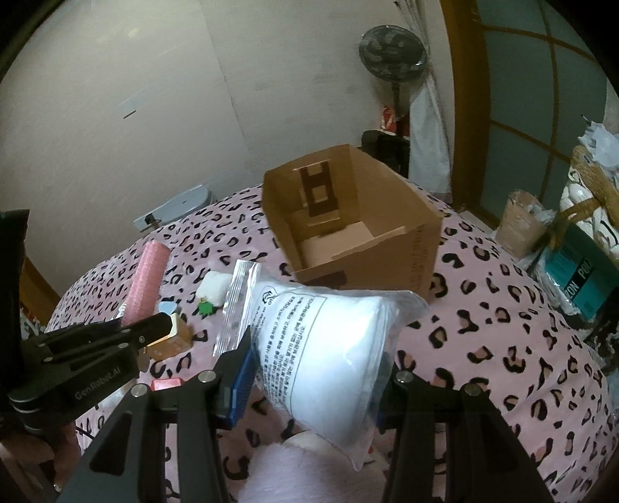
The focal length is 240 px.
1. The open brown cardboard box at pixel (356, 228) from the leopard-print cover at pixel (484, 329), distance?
28.6 cm
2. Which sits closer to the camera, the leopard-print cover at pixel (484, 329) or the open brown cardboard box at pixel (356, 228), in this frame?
the leopard-print cover
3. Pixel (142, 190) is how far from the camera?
109.0 cm
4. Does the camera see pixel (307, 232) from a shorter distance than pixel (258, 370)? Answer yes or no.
no
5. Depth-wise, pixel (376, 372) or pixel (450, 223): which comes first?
pixel (376, 372)
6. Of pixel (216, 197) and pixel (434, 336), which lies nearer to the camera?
pixel (434, 336)
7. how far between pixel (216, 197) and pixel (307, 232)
105.8 cm
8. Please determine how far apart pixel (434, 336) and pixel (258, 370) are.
25.7 cm
